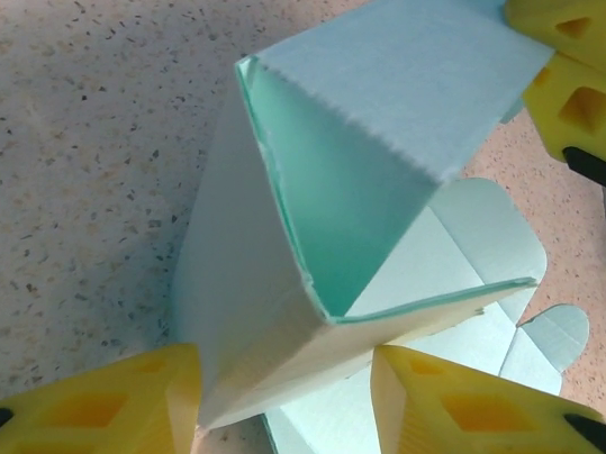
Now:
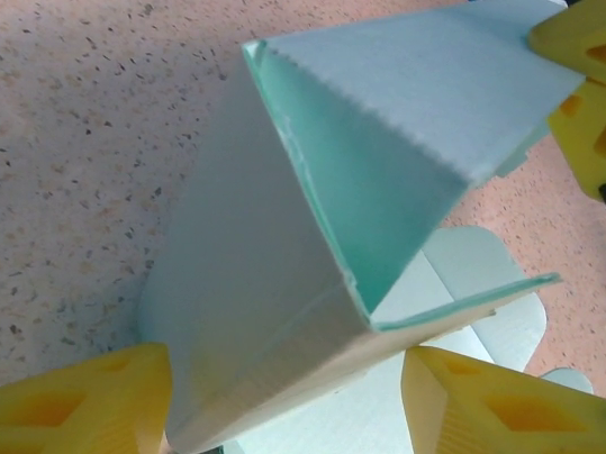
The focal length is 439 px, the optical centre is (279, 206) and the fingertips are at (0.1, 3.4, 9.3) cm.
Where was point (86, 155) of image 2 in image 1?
[83, 121]
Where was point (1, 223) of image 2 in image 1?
[8, 189]
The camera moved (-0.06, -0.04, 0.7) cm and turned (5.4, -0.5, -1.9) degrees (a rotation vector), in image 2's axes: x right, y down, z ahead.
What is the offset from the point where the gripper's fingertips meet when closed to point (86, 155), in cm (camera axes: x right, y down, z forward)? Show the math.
Same point in image 1: (83, 121)
Lens distortion: small
Corrected for the turn = (83, 121) rotated by (-5.4, 0.5, 1.9) degrees = (93, 157)
Disparity in x = 93 - 86 = 7 px, too small to triangulate
Depth ≈ 15.2 cm
Right of the camera = (x - centre x) * depth / focal length = (86 - 279) * 15.2 / 439 = -6.7 cm
Down from the camera = (y - centre y) * depth / focal length = (155 - 206) * 15.2 / 439 = -1.8 cm
Offset = (right, down, depth) - fingertips = (-6.7, -1.8, 15.2) - (0.1, 3.4, 9.3) = (-6.8, -5.2, 5.9) cm
Between the fingers? no
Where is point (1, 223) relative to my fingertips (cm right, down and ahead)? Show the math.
Same point in image 1: (8, 189)
Lens distortion: small
Corrected for the turn = (8, 189) rotated by (-5.4, 0.5, 1.9) degrees = (13, 222)
Disparity in x = 13 - 1 = 12 px
Pixels from centre = 13 - 279 = -266 px
Depth = (focal length * move right - pixels from centre * move ahead) / disparity = (439 * (-0.06) - (-266) * 0.7) / 12 = (-26.34 - (-186.2)) / 12 = 159.86 / 12 = 13.3 cm
Right of the camera = (x - centre x) * depth / focal length = (1 - 279) * 13.3 / 439 = -8.4 cm
Down from the camera = (y - centre y) * depth / focal length = (223 - 206) * 13.3 / 439 = 0.5 cm
Offset = (right, down, depth) - fingertips = (-8.4, 0.5, 13.3) - (0.1, 3.4, 9.3) = (-8.5, -2.9, 4.0) cm
Between the fingers? no
